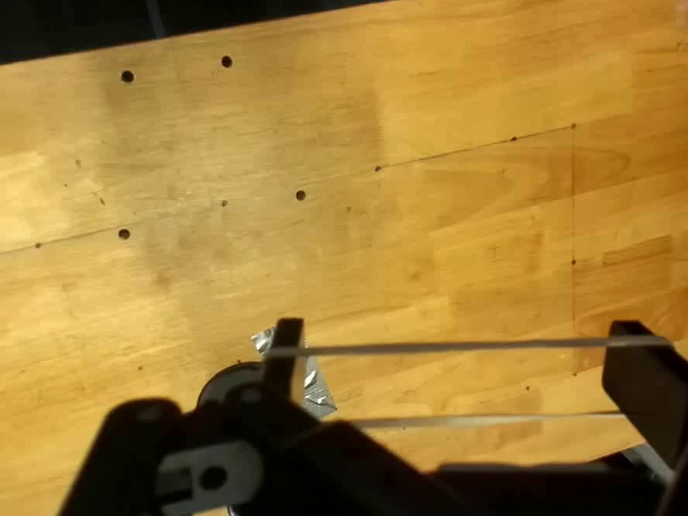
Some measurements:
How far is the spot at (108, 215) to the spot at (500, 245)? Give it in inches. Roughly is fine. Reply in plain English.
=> It comes to 15 in.
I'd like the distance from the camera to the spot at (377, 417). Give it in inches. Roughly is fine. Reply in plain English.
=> About 25 in.
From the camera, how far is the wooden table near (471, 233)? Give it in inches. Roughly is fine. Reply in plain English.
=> I'd say 23 in.
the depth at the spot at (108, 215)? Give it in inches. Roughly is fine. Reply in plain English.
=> 19 in.
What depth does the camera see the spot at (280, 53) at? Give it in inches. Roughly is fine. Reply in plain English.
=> I'd estimate 19 in.
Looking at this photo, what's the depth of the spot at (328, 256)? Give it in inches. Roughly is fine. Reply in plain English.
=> 22 in, roughly.
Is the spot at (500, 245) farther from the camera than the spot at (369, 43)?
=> Yes
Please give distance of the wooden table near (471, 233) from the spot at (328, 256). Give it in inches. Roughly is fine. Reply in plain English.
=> Around 6 in, point to point.
